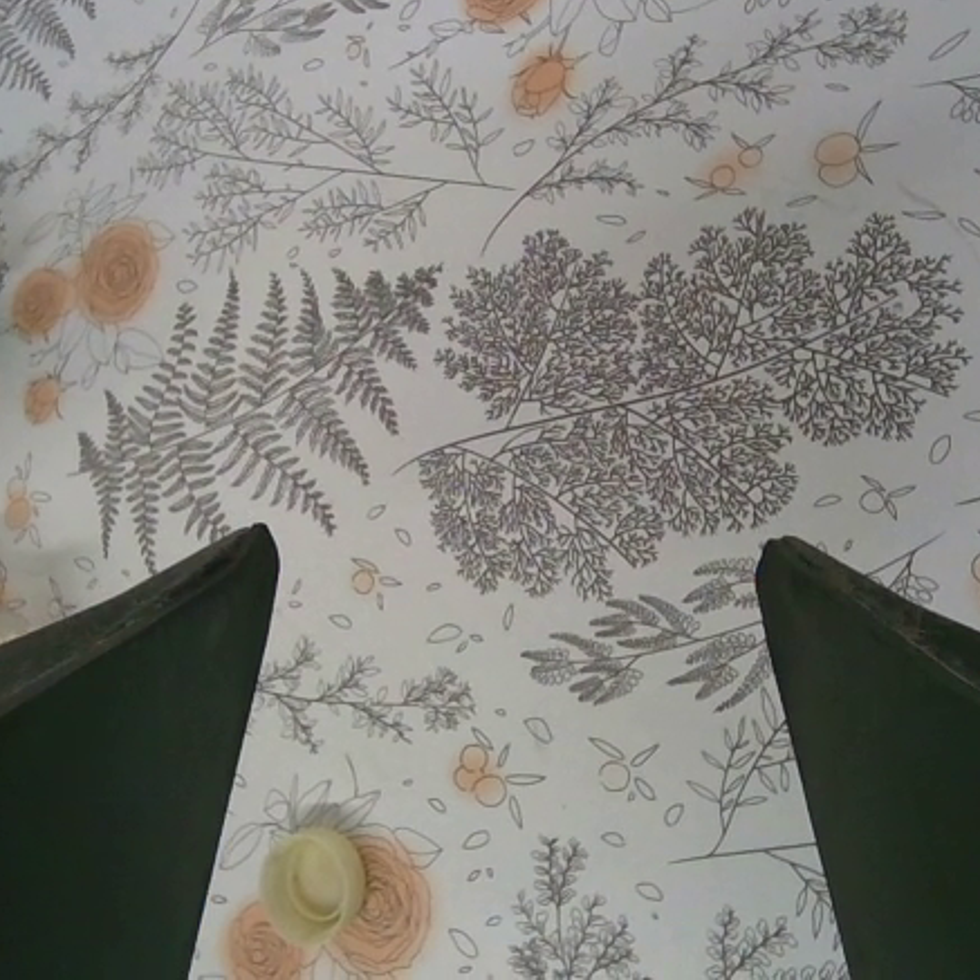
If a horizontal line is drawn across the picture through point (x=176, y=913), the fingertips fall above it.
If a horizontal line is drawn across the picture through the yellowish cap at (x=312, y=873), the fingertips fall above it.
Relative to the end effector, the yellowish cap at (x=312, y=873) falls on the left.
